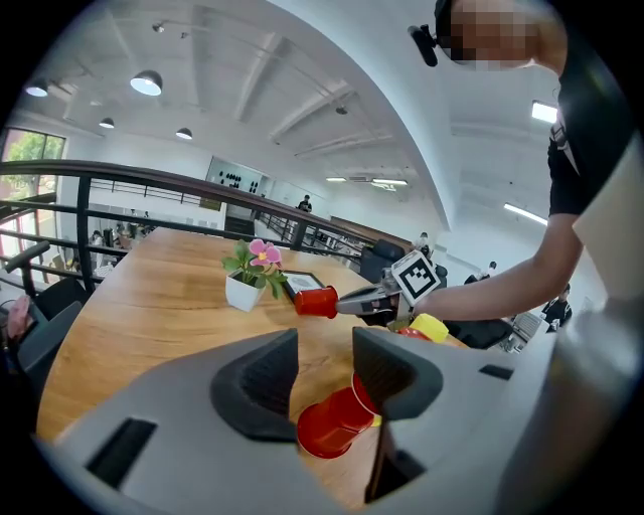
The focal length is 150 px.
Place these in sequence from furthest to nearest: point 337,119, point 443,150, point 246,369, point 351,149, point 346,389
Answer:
1. point 351,149
2. point 337,119
3. point 443,150
4. point 346,389
5. point 246,369

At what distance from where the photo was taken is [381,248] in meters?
1.396

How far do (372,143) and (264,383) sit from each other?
4.418m

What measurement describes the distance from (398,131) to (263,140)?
4.943 m

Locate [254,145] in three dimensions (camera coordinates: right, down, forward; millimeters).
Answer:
(-2273, -3772, 4219)

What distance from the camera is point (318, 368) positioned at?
22.1cm

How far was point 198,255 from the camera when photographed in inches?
15.83

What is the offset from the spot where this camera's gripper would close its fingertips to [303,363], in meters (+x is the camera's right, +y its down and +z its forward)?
(-0.038, 0.125, 0.112)

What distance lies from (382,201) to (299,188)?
330.5 cm

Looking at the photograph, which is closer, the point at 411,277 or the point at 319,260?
the point at 411,277

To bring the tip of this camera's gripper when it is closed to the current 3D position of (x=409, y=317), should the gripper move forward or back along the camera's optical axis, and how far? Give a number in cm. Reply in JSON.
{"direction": "forward", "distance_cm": 12.3}

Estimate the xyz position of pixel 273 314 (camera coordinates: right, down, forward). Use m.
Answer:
(-0.105, 0.127, 0.312)

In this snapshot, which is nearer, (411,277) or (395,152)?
(411,277)

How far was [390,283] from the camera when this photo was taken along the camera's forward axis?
0.262 m

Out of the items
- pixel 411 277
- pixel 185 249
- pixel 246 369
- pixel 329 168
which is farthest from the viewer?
pixel 329 168

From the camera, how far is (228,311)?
0.870 ft

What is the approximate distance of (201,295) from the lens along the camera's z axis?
0.268 meters

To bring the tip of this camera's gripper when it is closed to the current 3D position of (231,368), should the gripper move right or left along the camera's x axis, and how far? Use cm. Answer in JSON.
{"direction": "left", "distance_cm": 5.1}

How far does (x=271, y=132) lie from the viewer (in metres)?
4.046

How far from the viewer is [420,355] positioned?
6.2 centimetres

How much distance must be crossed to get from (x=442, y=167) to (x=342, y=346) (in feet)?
9.572

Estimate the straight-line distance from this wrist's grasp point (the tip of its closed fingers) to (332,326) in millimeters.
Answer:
265

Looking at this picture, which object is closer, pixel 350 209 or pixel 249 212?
pixel 249 212

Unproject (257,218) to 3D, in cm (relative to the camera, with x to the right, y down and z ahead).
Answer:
(-235.1, -138.9, 523.7)

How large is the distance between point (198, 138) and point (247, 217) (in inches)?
124.28

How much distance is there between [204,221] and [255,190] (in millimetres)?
2456

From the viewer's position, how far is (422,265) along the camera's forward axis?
23.0cm
